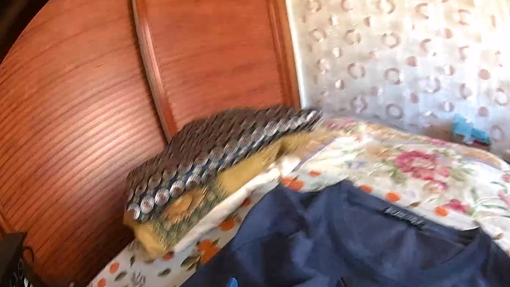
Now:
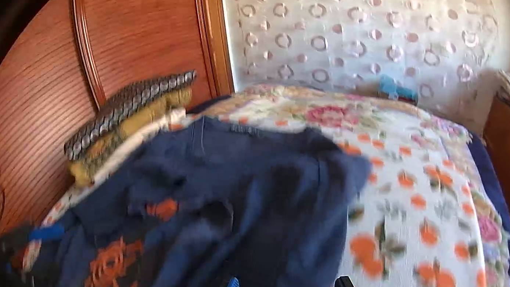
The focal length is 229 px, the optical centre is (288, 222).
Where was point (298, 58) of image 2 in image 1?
[371, 90]
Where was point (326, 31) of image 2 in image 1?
[399, 63]
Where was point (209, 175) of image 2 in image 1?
[318, 246]
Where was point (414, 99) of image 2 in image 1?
[487, 143]
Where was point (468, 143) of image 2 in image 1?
out of view
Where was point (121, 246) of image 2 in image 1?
out of view
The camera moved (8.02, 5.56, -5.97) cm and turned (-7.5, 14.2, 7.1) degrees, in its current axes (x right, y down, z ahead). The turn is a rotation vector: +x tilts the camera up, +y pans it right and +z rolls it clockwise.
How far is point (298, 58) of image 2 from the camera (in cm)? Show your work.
In image 1: (371, 90)
Lens distortion: too large to triangulate
Estimated depth ≈ 163.5 cm
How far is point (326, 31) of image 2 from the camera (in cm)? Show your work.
In image 1: (399, 63)
Lens distortion: too large to triangulate
Estimated depth ≈ 136.2 cm
